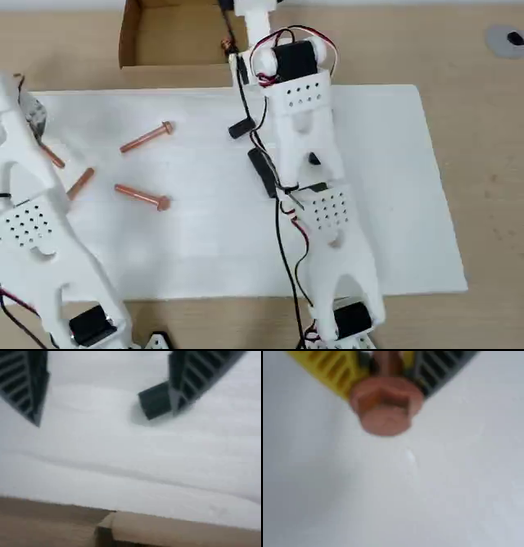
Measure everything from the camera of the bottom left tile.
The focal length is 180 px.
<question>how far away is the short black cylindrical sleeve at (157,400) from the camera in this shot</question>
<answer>Looks like 207 mm.</answer>
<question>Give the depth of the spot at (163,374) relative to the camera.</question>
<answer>Close to 234 mm.</answer>
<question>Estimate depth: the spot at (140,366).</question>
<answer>Estimated at 242 mm.</answer>
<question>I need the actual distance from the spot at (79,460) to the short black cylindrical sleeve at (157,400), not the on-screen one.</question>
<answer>131 mm or so.</answer>
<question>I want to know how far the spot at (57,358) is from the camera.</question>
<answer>Maybe 267 mm.</answer>
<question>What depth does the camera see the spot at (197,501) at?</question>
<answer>Somewhere near 222 mm.</answer>
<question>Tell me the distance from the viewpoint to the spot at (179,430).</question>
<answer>Close to 229 mm.</answer>
